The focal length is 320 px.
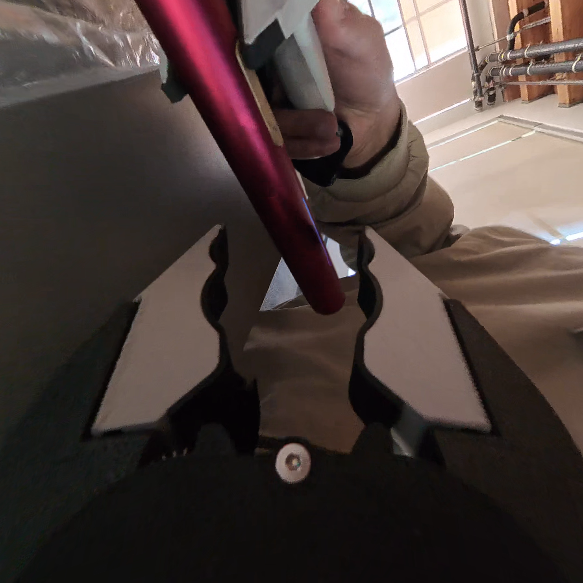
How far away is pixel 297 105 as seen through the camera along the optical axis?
0.18 metres

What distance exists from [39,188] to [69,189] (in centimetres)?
1.1

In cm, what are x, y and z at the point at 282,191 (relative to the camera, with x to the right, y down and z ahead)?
(-0.3, -3.5, 10.4)

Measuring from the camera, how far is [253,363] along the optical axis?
8.64 inches

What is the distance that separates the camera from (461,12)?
4.12 meters

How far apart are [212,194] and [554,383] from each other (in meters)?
0.26

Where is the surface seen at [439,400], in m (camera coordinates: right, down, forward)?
(0.030, 0.022, 0.068)

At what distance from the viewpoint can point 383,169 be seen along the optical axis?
0.833ft

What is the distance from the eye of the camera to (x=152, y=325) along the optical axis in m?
0.08

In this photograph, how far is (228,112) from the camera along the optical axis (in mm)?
84

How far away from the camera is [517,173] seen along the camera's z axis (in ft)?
9.89

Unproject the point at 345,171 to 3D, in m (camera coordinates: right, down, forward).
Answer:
(0.047, -0.107, 0.266)

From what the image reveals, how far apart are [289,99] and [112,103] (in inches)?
3.72

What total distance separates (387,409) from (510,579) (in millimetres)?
30

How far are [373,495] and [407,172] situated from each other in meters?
0.29

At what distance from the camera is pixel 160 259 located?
0.510 feet

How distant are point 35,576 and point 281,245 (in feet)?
0.33

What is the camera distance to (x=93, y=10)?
0.15 metres
